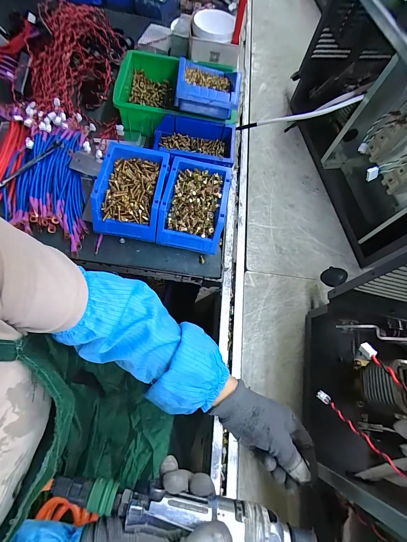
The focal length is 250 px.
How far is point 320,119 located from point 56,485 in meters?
0.818

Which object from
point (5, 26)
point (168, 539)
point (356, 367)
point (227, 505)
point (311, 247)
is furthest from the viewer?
point (5, 26)

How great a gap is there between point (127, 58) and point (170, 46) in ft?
0.388

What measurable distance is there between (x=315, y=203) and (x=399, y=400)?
0.384m

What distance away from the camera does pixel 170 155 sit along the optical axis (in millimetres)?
448

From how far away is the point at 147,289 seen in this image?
0.343 metres

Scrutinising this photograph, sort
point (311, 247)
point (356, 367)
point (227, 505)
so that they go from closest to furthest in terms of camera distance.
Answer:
point (227, 505)
point (356, 367)
point (311, 247)

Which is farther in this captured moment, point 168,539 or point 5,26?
point 5,26

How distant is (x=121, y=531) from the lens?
22.9cm

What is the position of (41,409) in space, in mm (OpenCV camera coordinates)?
(-151, 128, 235)

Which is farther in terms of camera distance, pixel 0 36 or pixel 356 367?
pixel 0 36

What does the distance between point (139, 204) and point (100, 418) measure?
36.3cm

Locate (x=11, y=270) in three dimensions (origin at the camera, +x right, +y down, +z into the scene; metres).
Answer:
(-0.152, 0.000, 0.198)

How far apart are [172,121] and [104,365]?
1.566 feet

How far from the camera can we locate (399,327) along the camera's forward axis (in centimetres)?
42.0

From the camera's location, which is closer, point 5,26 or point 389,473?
point 389,473

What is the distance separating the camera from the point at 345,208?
625 mm

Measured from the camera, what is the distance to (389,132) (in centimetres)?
44.9

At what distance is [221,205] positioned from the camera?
0.423 metres

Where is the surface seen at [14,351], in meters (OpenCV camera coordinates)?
(-0.157, 0.067, 0.208)

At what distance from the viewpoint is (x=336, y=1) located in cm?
49.3

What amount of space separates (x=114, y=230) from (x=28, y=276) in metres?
0.230

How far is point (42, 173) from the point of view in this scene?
0.460 m
